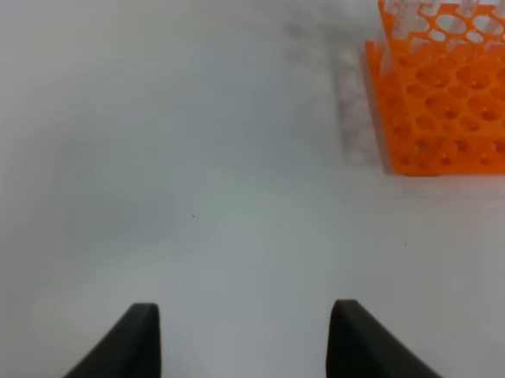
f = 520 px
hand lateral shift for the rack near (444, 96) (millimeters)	178 right
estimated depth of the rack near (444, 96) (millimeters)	448
